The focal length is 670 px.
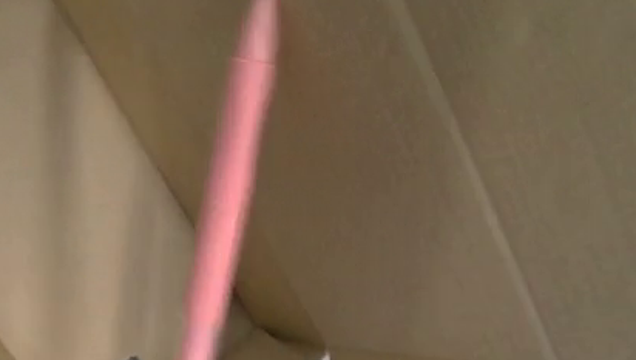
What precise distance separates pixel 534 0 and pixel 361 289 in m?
0.115

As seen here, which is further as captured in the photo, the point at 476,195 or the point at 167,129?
the point at 167,129

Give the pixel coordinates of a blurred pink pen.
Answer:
(226, 213)

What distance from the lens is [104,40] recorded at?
9.64 inches

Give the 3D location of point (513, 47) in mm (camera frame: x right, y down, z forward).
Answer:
(38, -26, 141)

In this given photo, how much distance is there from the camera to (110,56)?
24.7 centimetres

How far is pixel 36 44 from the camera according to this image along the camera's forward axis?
0.249 meters

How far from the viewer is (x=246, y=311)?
0.944 feet

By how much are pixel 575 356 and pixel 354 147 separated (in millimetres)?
77

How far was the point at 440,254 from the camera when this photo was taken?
0.612 feet

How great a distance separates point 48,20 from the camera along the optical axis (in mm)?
252

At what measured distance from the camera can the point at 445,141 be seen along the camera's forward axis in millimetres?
165

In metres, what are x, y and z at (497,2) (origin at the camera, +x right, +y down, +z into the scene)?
(0.034, -0.034, 0.138)

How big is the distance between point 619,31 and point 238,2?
0.315ft

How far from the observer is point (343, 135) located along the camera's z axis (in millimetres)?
186

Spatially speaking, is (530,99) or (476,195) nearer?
(530,99)

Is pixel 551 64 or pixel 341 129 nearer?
pixel 551 64

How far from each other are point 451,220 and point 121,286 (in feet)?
0.476
